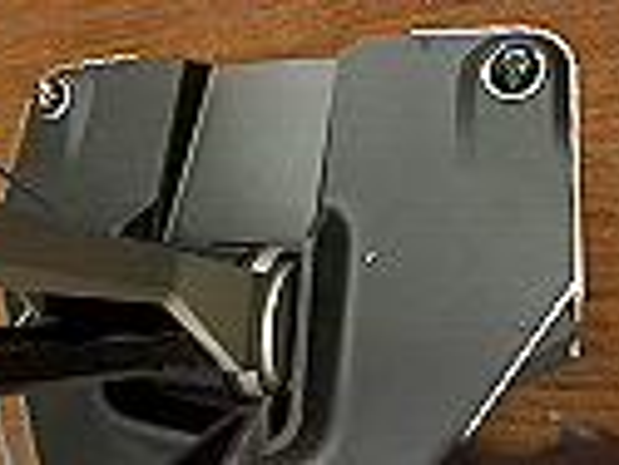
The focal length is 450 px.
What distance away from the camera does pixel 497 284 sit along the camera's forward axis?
37.5cm

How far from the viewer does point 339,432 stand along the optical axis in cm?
38.2

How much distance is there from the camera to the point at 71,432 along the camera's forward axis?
1.588 ft

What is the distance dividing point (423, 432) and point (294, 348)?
0.13 m

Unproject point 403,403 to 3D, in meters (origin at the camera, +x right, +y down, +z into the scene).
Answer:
(0.080, 0.145, 0.374)

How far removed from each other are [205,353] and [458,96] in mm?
323

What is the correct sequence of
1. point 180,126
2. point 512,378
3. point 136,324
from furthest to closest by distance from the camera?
point 180,126
point 512,378
point 136,324

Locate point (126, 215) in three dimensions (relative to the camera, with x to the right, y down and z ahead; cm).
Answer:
(-20.3, -1.9, 51.4)

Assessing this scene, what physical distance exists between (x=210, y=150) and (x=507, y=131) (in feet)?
1.09

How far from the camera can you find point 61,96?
1.894 feet

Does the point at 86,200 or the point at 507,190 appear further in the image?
the point at 86,200

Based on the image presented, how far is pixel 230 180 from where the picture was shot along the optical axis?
1.699ft

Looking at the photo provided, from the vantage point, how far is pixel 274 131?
0.52m

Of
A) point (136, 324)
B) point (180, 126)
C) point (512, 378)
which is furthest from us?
point (180, 126)

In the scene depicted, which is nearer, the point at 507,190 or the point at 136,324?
the point at 136,324

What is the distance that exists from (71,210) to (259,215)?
23.0 cm

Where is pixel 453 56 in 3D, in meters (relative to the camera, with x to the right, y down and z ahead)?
(0.142, -0.175, 0.434)

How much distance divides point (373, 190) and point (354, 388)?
0.598 ft

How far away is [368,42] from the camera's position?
1.539 ft

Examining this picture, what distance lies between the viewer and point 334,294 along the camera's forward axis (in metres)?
0.41

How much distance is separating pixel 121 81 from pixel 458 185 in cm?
42.8

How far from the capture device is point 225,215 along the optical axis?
0.50 m
